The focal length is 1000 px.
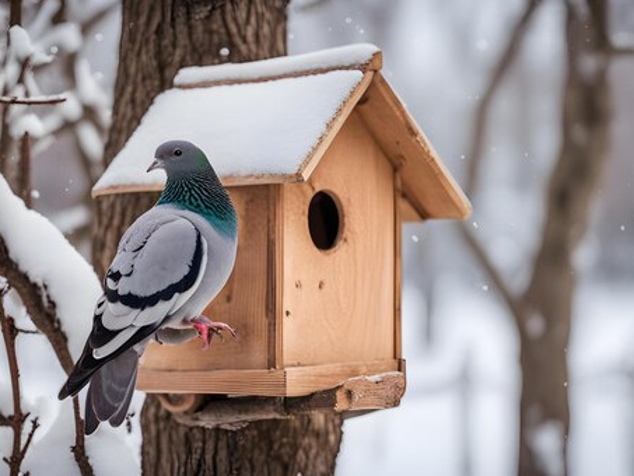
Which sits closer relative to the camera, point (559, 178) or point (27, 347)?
point (559, 178)

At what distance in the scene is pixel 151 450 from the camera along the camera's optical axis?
364cm

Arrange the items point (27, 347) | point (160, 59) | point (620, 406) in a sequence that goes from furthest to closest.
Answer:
point (620, 406) > point (27, 347) > point (160, 59)

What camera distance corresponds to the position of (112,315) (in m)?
2.47

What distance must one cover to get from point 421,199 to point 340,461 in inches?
314

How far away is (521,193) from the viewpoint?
40.7 feet

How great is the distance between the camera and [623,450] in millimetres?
11355

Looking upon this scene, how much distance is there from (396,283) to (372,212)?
290 mm

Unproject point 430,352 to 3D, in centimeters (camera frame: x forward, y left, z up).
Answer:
(1559, -176, -177)

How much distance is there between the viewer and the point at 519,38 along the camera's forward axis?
759cm

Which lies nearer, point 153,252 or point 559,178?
point 153,252

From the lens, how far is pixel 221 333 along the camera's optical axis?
2874mm

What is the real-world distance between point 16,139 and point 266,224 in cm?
182

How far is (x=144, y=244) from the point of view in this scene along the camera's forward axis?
101 inches

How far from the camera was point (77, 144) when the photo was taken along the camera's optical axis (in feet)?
20.6

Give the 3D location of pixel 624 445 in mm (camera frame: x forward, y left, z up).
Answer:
(11457, -3502, -2365)

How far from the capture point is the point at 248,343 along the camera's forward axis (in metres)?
2.87

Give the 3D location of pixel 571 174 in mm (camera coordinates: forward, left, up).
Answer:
(7354, -1862, 466)

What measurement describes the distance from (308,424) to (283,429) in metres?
0.10

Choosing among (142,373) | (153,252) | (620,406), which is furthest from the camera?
(620,406)

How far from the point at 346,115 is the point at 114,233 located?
1.28 metres

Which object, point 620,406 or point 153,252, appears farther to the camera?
point 620,406

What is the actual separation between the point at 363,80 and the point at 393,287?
0.79 meters
